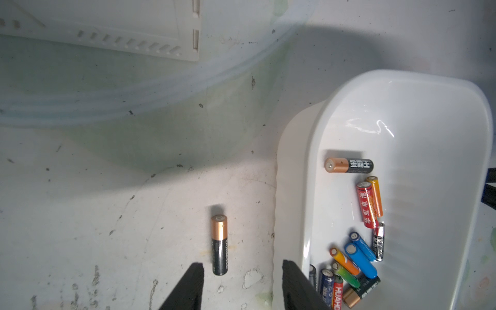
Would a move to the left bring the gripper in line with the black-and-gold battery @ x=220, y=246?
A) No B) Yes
B
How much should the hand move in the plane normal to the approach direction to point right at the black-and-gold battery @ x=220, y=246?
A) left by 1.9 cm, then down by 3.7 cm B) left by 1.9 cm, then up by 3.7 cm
A
